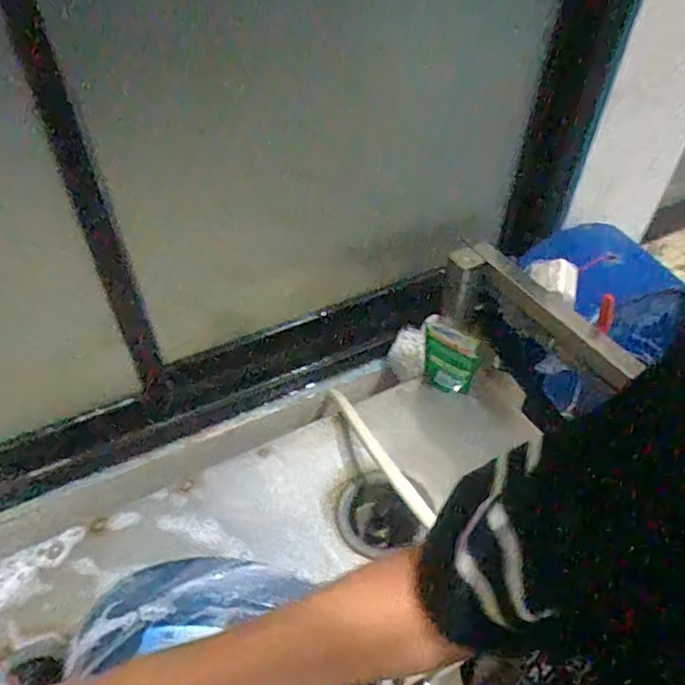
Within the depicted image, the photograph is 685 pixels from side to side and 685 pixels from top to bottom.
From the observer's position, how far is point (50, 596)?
67.9 centimetres

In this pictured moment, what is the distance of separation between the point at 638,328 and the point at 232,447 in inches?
26.25

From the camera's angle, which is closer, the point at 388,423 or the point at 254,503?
the point at 254,503

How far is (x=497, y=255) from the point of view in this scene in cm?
79.9

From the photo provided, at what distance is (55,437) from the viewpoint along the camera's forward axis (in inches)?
30.94

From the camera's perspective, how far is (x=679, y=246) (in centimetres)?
143.5

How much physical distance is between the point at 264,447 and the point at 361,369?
0.217m

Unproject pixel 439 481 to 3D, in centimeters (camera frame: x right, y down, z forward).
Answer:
(13.6, 19.5, 77.9)

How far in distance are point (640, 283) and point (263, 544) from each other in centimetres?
64.8

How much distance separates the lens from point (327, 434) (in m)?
0.822

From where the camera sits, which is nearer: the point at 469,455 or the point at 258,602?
the point at 258,602

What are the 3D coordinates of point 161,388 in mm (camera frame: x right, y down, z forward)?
(-264, 68, 810)

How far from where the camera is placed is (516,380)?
0.847m

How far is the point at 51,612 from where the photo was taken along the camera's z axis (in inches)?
25.98

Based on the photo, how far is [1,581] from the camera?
2.249 feet

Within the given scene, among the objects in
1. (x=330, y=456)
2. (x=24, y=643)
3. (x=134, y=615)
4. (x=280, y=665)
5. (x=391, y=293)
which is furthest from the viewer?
(x=391, y=293)

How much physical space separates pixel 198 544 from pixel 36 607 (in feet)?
0.647

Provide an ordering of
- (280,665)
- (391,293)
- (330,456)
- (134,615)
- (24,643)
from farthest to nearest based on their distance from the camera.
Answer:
(391,293)
(330,456)
(24,643)
(134,615)
(280,665)

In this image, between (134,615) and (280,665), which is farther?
(134,615)

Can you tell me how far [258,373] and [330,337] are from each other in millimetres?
132

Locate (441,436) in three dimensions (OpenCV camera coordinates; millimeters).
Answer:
(147, 140, 827)

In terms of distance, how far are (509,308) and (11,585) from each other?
2.445 feet

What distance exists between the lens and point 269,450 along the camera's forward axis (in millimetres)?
808
